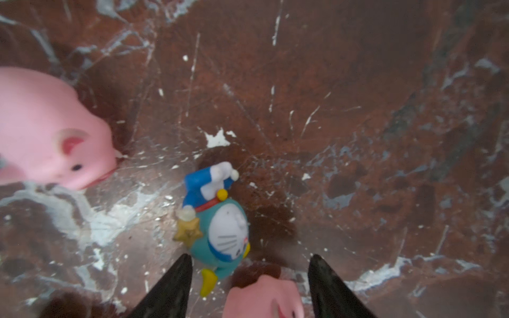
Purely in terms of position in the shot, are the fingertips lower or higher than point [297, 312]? higher
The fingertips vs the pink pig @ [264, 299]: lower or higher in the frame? higher
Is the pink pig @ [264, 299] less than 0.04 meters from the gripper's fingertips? yes
